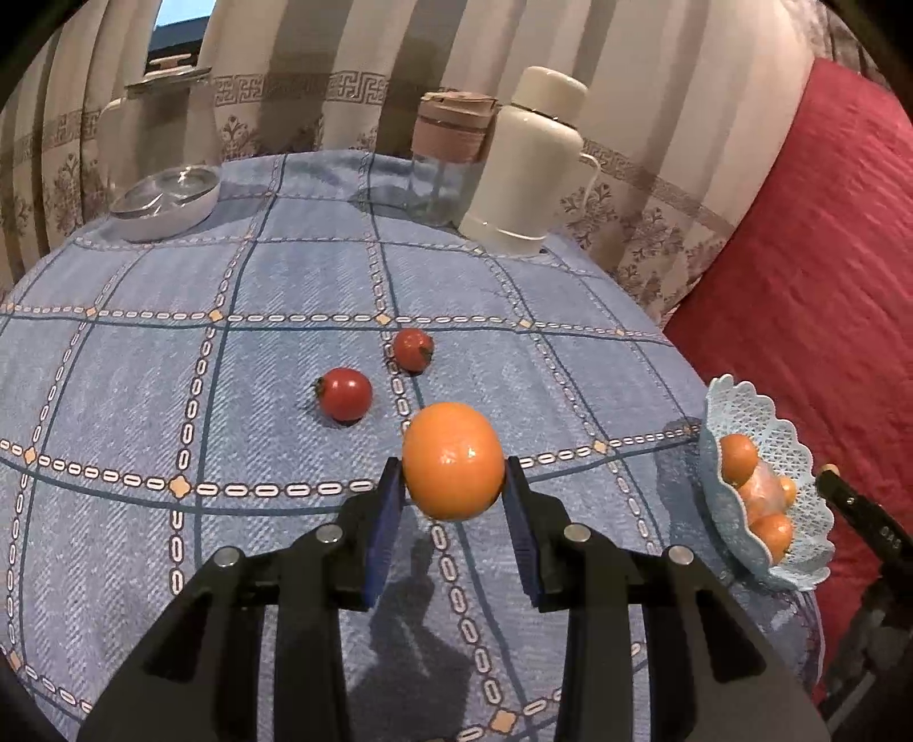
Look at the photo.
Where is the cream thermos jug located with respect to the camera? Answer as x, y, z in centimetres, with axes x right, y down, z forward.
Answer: (9.6, -26.0, 32.6)
